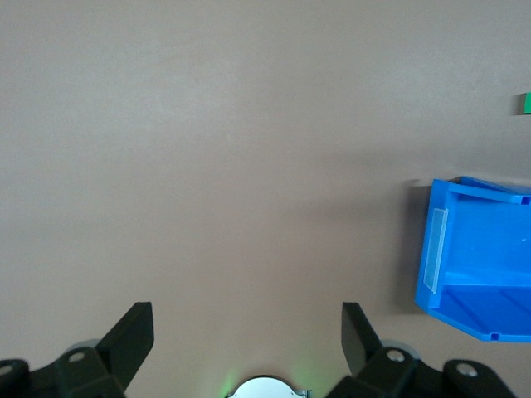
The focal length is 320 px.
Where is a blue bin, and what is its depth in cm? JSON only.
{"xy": [474, 274], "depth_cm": 63.8}
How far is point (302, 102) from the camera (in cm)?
56.7
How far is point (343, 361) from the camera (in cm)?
69.4
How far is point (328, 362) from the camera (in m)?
0.696
